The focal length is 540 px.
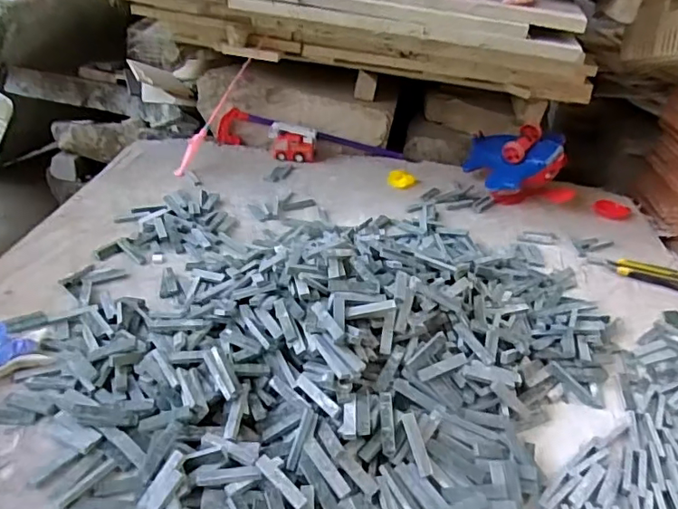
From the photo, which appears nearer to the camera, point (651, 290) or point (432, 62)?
point (651, 290)

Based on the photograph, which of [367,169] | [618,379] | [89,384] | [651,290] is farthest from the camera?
[367,169]

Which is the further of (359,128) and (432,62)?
(359,128)

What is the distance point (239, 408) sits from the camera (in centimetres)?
57.4

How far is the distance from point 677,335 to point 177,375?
665 millimetres

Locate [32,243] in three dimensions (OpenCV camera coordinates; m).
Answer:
(-0.460, -0.017, 0.806)

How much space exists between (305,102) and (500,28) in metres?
0.439

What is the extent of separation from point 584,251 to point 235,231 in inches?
23.17

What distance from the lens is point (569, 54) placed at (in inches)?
31.98

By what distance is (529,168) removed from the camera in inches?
38.71

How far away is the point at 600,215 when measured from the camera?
3.318 feet

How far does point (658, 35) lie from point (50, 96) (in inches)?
49.22

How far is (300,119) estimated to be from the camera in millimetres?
1138

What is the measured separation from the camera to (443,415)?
58.7 centimetres

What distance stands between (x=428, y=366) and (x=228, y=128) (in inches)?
29.05

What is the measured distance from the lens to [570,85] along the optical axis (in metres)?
0.996

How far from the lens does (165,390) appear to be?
584 millimetres

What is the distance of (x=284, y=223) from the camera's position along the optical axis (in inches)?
36.58

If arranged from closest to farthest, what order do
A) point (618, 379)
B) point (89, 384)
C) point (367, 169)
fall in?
point (89, 384), point (618, 379), point (367, 169)

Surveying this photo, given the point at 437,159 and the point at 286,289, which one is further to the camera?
the point at 437,159

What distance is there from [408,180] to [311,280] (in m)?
0.487

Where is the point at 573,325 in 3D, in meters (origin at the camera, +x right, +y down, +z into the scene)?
(0.305, 0.092, 0.701)

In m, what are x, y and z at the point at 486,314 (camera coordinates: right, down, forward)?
(0.190, 0.077, 0.693)
